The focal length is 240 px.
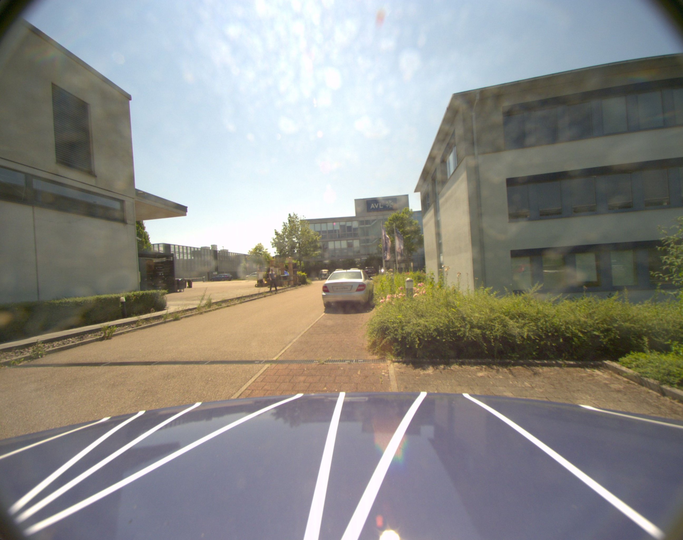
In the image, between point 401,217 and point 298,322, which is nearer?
point 298,322

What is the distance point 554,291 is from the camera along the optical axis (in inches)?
412

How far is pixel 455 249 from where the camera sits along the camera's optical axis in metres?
13.4

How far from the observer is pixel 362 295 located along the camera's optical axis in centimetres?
828

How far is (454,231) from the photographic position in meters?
13.3

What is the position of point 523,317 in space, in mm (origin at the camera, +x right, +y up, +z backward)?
(3212, -789, -4270)

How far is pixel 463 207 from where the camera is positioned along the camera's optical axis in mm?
11562

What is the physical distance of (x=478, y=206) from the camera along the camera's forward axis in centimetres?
1074

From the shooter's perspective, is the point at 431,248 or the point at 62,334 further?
the point at 431,248

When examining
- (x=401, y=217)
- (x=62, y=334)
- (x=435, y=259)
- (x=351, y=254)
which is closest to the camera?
(x=62, y=334)

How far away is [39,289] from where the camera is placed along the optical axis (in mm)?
7152

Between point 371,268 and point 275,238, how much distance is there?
15.7m

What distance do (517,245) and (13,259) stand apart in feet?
56.7

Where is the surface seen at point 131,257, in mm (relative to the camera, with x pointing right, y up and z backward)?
(-8733, 636, -9904)

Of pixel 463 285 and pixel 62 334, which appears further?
pixel 463 285

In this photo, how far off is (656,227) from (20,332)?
69.2ft

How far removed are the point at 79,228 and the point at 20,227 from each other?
4.68 ft

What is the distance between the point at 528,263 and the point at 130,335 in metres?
15.1

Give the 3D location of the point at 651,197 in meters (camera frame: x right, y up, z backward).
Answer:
(12.72, 3.07, -9.87)

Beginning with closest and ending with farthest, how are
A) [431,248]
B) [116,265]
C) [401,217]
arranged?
[116,265]
[431,248]
[401,217]

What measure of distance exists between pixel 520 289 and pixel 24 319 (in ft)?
54.3

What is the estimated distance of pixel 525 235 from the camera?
413 inches

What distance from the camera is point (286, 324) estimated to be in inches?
294
